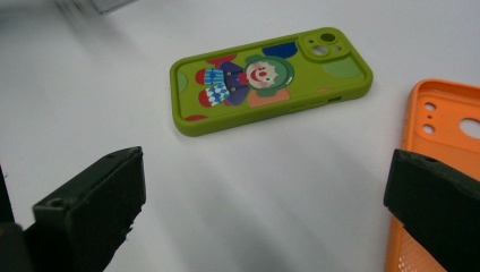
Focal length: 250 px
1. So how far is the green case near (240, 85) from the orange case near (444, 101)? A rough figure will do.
15 centimeters or so.
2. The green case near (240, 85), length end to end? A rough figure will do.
Around 15 centimeters long.
